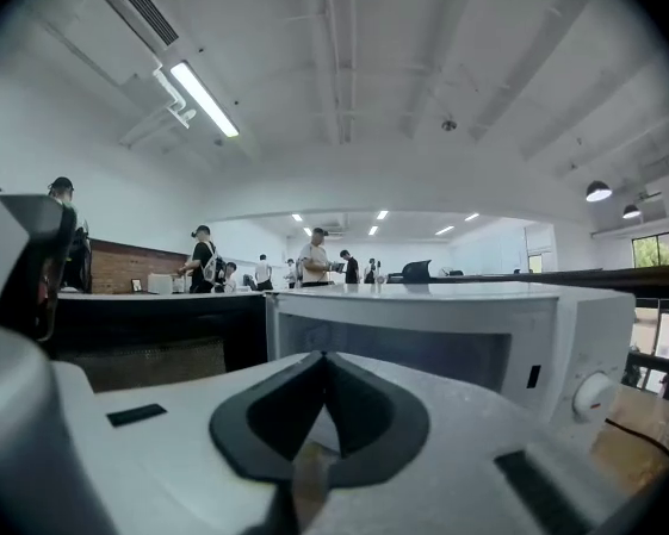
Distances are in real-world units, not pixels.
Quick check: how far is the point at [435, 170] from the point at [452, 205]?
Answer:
0.69 m
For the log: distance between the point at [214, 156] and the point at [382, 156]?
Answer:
3.17 m
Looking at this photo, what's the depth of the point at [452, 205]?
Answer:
2.79 m
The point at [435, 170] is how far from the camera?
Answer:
2.76 m
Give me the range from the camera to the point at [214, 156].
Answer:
2.68 m
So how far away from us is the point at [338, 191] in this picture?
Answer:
2.92 m
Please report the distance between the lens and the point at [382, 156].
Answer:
2.82 m
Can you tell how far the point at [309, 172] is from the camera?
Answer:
2.92 m
